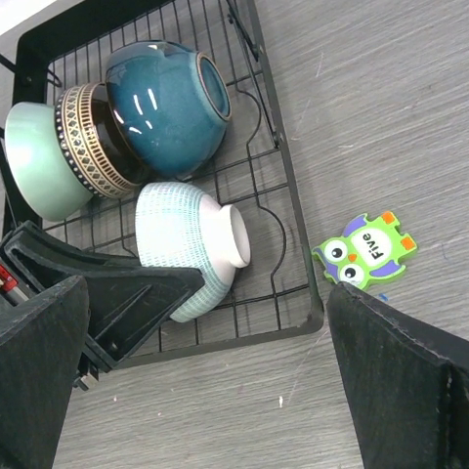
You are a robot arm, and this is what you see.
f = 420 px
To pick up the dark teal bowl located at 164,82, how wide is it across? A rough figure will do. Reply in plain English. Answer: Something like 0.09 m.
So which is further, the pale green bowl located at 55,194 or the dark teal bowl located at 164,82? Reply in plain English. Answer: The more distant is the pale green bowl.
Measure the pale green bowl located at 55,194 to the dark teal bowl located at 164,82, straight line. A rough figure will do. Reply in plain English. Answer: That's roughly 0.15 m.
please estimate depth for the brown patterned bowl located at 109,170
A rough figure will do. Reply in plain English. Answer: 0.37 m, roughly.
